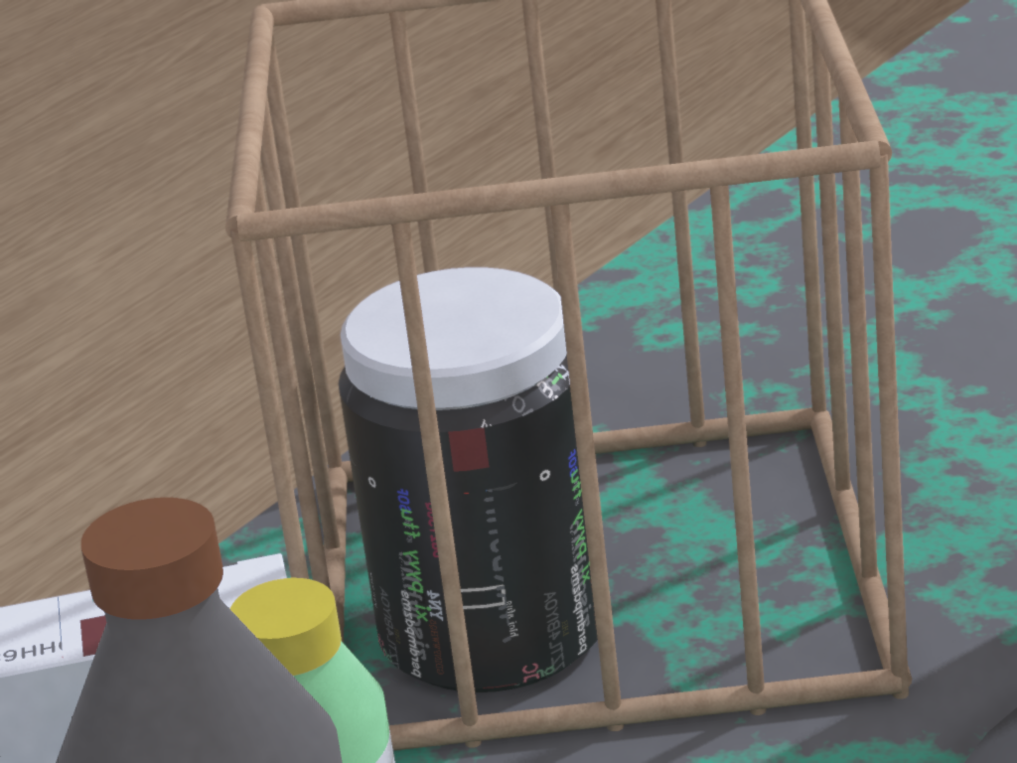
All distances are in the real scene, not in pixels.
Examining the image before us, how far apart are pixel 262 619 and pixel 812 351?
332 mm

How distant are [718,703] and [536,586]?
0.07 m

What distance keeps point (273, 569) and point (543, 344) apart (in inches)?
4.50

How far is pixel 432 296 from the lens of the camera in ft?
2.82

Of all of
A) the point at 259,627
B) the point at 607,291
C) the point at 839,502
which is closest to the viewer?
the point at 259,627

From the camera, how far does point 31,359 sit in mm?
3127

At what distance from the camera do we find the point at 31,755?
766 millimetres

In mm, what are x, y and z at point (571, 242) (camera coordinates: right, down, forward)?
(19, -41, 764)

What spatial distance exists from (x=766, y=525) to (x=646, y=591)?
59 millimetres

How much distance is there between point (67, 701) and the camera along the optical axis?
2.494 feet

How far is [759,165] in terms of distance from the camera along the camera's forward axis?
753 millimetres

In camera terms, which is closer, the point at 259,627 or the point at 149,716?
the point at 149,716

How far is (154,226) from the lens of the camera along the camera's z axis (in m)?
3.43

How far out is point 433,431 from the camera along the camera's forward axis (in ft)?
2.60

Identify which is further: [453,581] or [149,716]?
[453,581]

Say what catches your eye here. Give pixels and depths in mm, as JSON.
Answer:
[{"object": "jar", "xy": [486, 478], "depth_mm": 828}]

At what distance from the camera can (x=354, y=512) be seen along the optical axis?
0.99 meters

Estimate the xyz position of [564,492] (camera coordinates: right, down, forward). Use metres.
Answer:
(0.018, 0.036, 0.847)
